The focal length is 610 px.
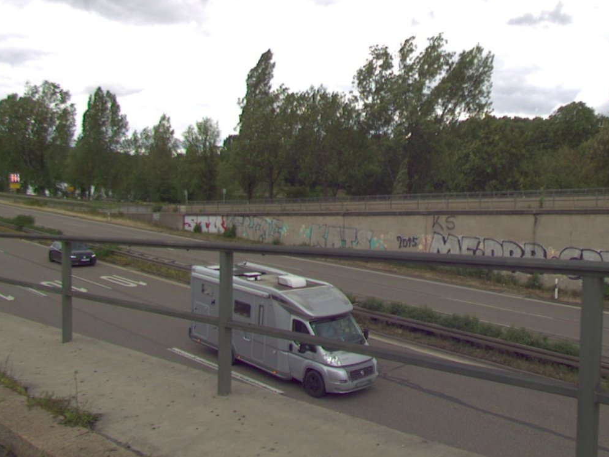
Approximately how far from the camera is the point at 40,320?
26864mm

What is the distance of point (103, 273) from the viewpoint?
39.3m

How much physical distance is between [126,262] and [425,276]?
19.4 metres

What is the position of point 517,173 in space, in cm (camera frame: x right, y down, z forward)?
(1694, -421, 4716)

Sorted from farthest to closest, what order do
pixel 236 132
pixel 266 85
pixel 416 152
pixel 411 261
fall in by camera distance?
pixel 266 85
pixel 236 132
pixel 416 152
pixel 411 261

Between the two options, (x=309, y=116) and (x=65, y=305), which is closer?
(x=65, y=305)

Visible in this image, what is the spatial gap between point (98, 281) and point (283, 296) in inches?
786

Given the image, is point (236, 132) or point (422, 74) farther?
point (236, 132)

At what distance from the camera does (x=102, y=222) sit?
251 ft

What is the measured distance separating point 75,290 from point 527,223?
83.4 feet

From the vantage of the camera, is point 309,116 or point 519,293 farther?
point 309,116

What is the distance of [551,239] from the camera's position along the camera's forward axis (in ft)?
113

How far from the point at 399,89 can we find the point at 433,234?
2129 centimetres

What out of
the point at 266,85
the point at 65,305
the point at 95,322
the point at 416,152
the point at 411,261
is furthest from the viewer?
the point at 266,85

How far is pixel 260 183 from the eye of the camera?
79327mm

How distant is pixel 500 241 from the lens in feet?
121

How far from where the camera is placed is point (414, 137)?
56.3m

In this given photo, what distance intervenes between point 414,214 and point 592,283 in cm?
1293

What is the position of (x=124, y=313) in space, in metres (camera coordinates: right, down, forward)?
(-7.80, 3.60, 28.21)

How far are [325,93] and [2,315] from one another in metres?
41.2

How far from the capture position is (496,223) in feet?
121

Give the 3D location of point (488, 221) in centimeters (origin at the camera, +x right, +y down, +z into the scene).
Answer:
(1159, -41, 3746)

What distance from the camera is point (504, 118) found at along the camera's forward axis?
155ft
